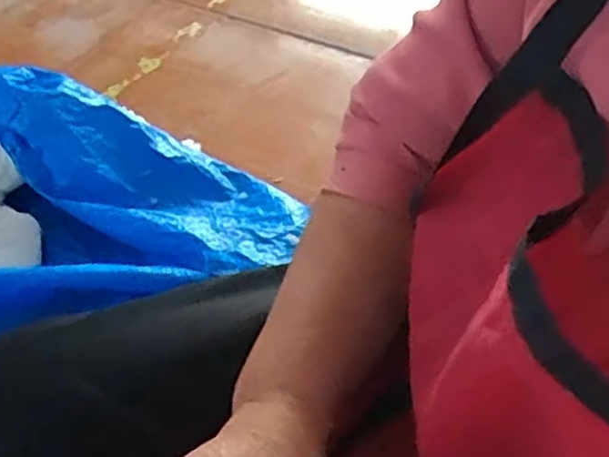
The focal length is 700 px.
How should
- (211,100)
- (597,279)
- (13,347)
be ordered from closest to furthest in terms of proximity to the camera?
(597,279)
(13,347)
(211,100)

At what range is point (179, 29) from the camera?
56.51 inches

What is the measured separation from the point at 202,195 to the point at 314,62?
405 millimetres

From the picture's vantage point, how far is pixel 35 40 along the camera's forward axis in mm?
1398

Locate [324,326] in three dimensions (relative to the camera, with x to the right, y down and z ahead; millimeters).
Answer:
(10, 50, 357)

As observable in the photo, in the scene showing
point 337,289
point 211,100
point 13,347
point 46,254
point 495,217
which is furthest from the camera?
point 211,100

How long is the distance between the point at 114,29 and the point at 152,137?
0.403 m

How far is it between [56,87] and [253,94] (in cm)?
37.5

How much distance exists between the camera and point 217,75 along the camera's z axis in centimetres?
133.8

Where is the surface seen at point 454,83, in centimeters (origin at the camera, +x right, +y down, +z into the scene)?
(7.2, -7.0, 34.1)

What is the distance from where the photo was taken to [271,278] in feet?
1.641

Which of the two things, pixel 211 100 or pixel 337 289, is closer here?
pixel 337 289

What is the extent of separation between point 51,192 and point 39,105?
5.06 inches

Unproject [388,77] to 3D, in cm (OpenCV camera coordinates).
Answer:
(4.6, -8.3, 38.8)

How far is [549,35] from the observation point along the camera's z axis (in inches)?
9.20

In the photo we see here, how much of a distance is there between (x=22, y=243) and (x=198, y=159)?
29.5 cm

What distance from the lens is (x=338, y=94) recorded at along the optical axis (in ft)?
4.157

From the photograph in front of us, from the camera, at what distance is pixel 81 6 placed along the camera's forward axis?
1453mm

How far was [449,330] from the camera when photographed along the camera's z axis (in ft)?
0.930

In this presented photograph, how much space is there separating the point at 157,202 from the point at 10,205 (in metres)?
0.219

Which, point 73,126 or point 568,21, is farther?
point 73,126

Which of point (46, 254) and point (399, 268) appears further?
point (46, 254)

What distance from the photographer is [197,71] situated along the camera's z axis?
1340mm
